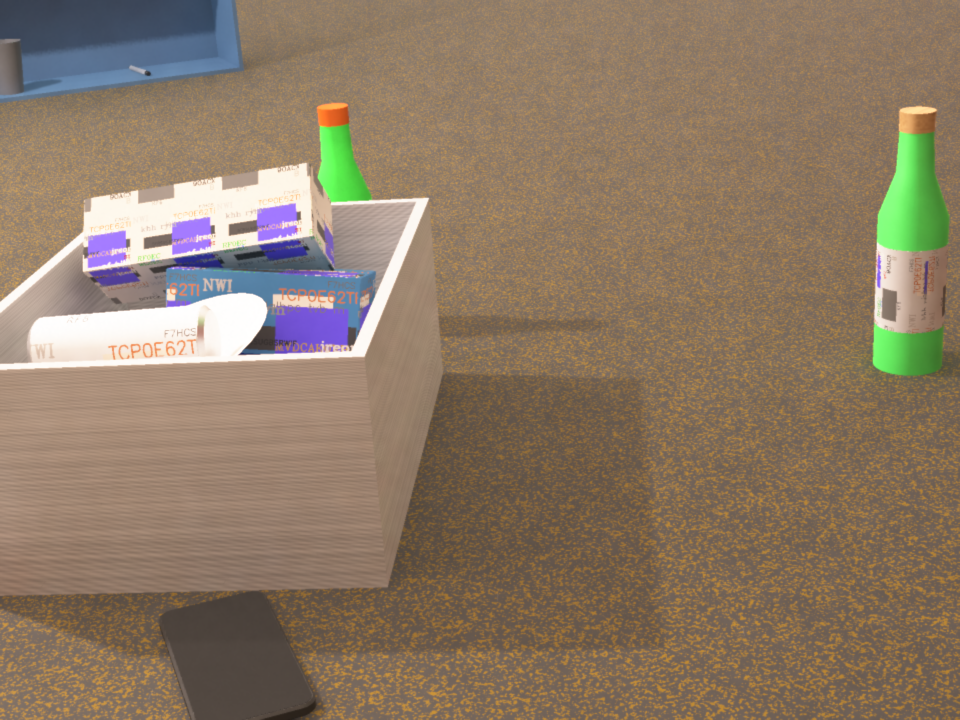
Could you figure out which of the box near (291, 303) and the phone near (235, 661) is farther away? the box
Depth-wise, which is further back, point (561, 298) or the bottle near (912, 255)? point (561, 298)
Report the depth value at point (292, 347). roughly 3.9 ft
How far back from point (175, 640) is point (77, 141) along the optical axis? roughly 5.2 ft
